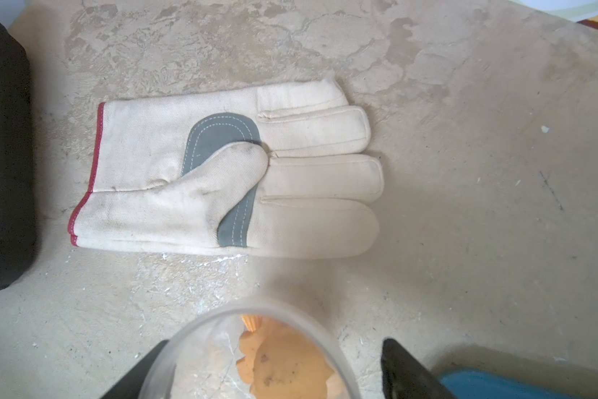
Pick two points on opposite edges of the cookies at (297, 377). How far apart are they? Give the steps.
True span ≈ 3.8 cm
Endpoints: (254, 361), (327, 388)
Span in the image = sqrt((327 - 254)^2 + (388 - 361)^2) = 78 px
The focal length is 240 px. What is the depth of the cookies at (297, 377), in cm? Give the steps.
Distance = focal length * true span / span in the image = 240 * 3.8 / 78 = 11.7 cm
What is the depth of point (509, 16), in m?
0.21
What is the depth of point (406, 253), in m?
0.18
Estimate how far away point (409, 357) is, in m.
0.08
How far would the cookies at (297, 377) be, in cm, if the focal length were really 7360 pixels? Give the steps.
Distance = focal length * true span / span in the image = 7360 * 3.8 / 78 = 358.6 cm
